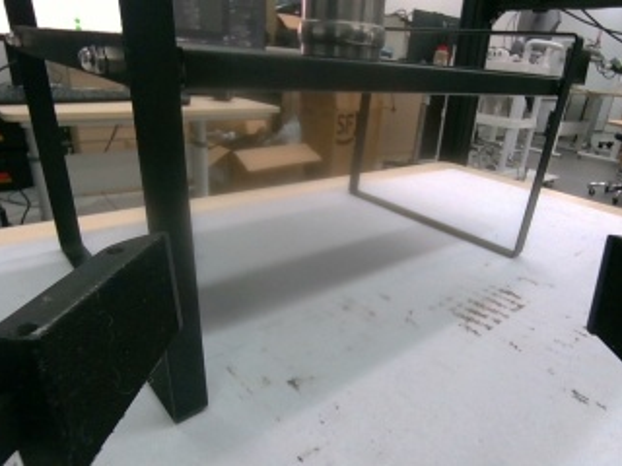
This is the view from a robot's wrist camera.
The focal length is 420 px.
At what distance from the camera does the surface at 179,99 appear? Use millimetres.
Its depth is about 136 millimetres.

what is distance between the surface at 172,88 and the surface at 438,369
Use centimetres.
roughly 18.3 centimetres

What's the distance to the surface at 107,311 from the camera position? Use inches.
The surface at 107,311 sits about 2.5 inches away.

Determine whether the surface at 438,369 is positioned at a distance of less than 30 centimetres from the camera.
yes

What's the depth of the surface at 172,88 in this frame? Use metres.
0.134 metres, roughly.

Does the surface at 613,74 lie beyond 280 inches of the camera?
no

